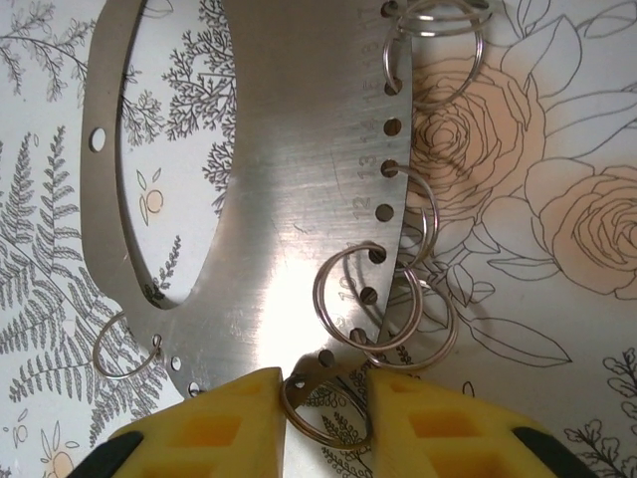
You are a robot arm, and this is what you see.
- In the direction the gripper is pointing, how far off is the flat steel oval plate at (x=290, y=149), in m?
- 0.035m
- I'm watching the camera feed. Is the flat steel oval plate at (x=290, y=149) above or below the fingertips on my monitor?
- above
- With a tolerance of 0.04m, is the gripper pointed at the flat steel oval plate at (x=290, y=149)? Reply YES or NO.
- NO
